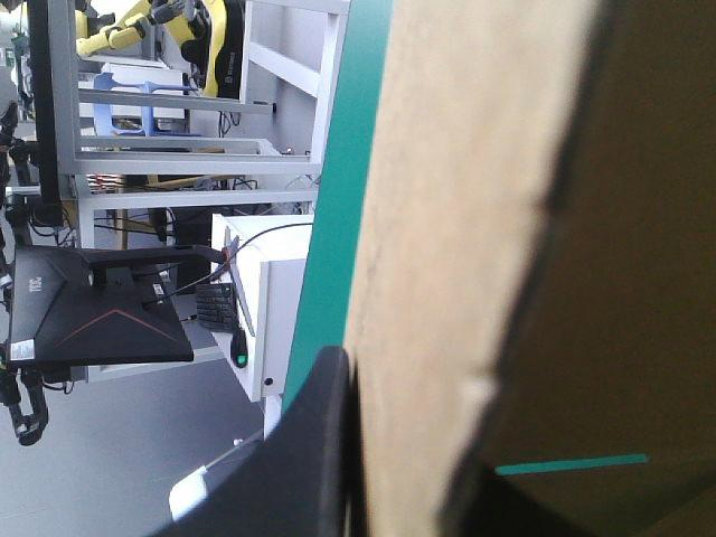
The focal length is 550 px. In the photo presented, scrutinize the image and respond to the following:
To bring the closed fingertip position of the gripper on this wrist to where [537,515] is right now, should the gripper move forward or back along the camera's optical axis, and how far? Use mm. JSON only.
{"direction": "back", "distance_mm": 59}

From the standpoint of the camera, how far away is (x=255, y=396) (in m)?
1.659

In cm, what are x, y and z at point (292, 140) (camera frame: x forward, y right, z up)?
(289.1, -32.1, 52.6)

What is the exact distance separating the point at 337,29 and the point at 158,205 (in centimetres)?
96.9

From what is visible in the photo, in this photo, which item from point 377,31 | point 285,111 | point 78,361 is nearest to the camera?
point 377,31

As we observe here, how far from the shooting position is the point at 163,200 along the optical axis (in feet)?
6.887

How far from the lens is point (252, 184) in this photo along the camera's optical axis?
2467mm

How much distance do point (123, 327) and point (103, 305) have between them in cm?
11.6

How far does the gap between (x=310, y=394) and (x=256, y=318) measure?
5.074ft

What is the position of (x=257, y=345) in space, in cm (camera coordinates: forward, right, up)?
(162.1, -28.1, -30.6)

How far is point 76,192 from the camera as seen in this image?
6.253 ft

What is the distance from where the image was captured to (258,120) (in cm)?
333.6

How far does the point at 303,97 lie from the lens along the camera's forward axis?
8.939ft

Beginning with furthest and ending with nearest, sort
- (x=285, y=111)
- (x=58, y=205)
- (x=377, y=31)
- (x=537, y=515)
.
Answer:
(x=285, y=111)
(x=58, y=205)
(x=377, y=31)
(x=537, y=515)

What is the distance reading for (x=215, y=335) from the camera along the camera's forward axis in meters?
1.903

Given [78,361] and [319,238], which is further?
[78,361]

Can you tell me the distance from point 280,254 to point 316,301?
40.51 inches

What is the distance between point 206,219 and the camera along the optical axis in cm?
228.8

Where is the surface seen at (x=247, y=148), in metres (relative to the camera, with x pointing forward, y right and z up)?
(3.010, -0.577, 0.504)

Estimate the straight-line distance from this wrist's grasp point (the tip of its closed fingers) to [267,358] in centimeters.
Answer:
158.4

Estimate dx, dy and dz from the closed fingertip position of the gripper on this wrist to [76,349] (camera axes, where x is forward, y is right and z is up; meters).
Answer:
(1.177, -0.645, -0.221)

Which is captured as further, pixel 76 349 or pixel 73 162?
pixel 73 162

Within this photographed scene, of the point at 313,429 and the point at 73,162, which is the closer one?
the point at 313,429

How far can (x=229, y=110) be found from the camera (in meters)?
3.260

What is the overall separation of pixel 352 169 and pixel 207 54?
10.334 ft

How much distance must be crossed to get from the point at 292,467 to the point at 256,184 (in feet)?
8.037

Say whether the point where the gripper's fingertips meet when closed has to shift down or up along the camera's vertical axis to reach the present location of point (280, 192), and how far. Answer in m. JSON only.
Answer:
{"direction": "up", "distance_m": 0.237}
